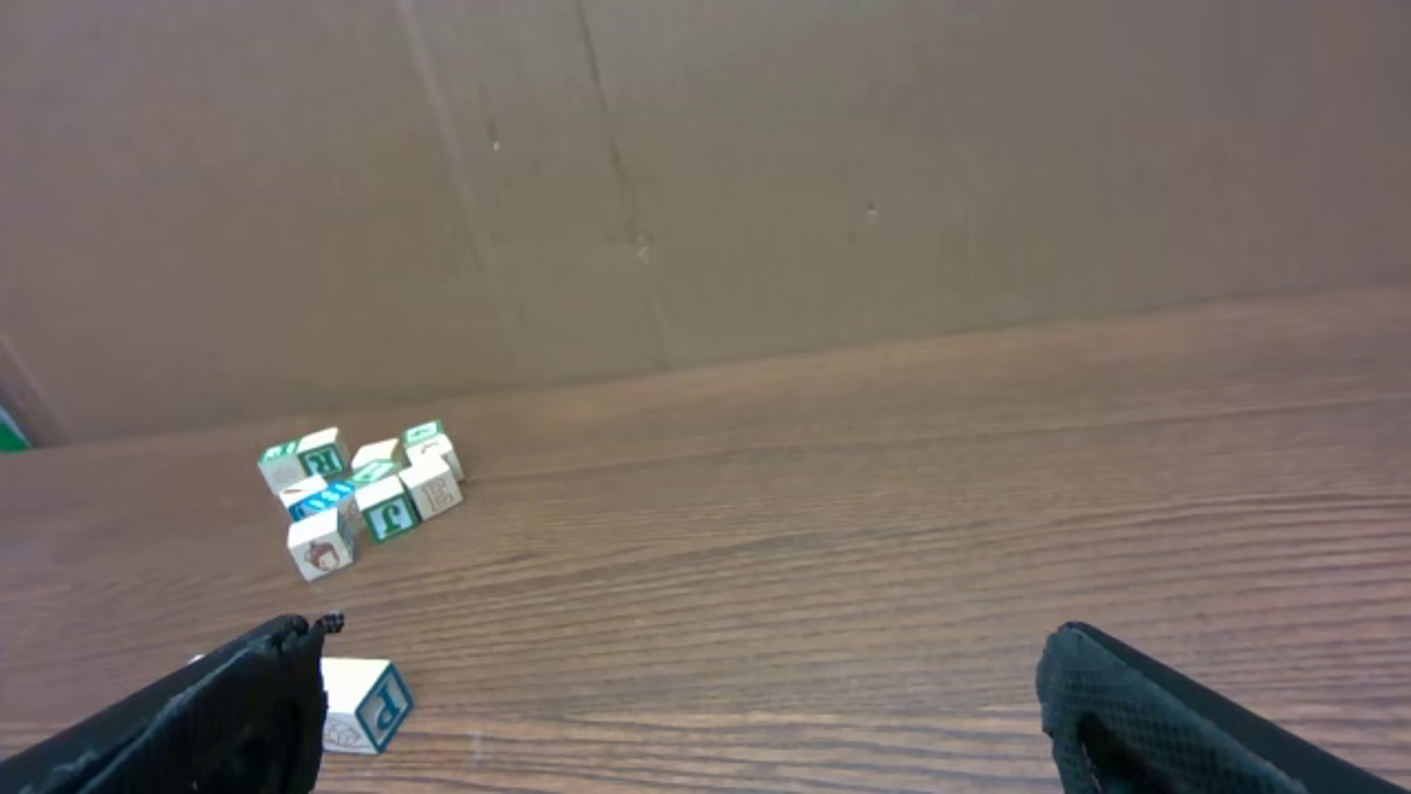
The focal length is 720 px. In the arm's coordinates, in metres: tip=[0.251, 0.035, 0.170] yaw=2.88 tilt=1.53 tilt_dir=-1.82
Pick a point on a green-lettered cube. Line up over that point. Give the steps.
Green-lettered cube: pixel (384, 499)
Spot straight below the gripper: below the picture
Error right in the picture ~ -0.251 m
Error up in the picture ~ 0.325 m
Picture right, in the arm's axes = (cos(yaw), sin(yaw)) = (cos(2.88), sin(2.88)) = (-0.966, 0.259)
Picture up, in the arm's axes = (-sin(yaw), cos(yaw)) = (-0.259, -0.966)
Move = error right * picture right + error up * picture up = -0.251 * (-0.966, 0.259) + 0.325 * (-0.259, -0.966) = (0.158, -0.379) m
New position = tip + move = (0.251, 0.035) + (0.158, -0.379) = (0.409, -0.344) m
Distance to move = sqrt(0.158**2 + (-0.379)**2) = 0.411 m
Lined up to begin with (within 0.02 m)? 0.411 >= 0.02, so no
